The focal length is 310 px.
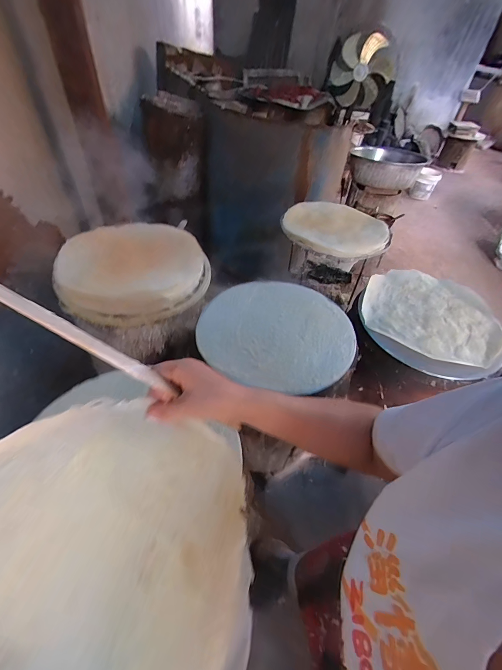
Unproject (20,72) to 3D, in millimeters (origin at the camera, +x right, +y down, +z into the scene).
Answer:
(-776, -883, 1027)

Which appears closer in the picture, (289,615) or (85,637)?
(85,637)

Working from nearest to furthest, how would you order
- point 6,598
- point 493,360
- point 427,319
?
point 6,598
point 493,360
point 427,319

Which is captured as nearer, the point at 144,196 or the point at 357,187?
the point at 144,196

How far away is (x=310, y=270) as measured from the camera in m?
1.307

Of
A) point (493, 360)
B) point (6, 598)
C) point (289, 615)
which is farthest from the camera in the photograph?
point (289, 615)

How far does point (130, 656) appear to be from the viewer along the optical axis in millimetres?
300

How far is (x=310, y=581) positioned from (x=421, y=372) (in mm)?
514

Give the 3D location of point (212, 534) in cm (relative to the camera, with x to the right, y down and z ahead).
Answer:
(-4.9, 25.7, 39.2)

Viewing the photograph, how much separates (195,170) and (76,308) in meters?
1.545

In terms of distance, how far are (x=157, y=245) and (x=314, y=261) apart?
2.346 feet

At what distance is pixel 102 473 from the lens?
32.6 centimetres

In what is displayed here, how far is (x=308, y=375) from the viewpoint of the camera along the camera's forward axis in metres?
0.649

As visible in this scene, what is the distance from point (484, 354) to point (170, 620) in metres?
0.841

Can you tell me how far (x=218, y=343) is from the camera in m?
0.690

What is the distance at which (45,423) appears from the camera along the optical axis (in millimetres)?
294

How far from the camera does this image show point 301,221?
113.2 centimetres

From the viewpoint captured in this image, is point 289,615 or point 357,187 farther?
point 357,187

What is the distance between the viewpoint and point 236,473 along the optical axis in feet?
1.378

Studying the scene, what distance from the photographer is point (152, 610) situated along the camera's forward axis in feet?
1.069

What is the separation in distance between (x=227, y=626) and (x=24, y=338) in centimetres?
87.9

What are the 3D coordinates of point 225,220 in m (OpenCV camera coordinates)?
(-0.163, -0.714, 1.914)

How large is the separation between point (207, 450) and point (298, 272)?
103.7cm
